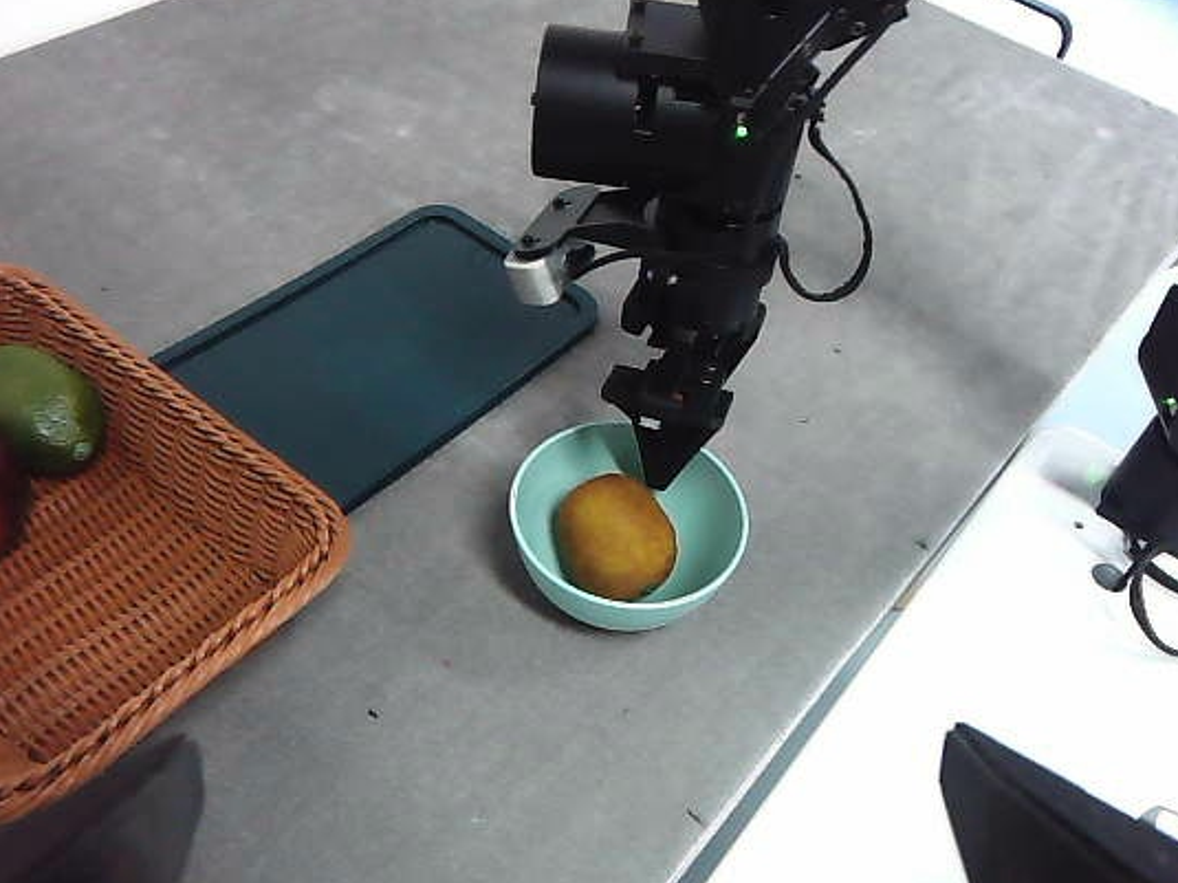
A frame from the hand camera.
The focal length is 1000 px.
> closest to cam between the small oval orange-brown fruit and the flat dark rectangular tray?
The small oval orange-brown fruit
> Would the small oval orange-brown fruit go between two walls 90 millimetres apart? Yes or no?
Yes
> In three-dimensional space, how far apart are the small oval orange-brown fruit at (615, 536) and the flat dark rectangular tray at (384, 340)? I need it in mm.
224 millimetres
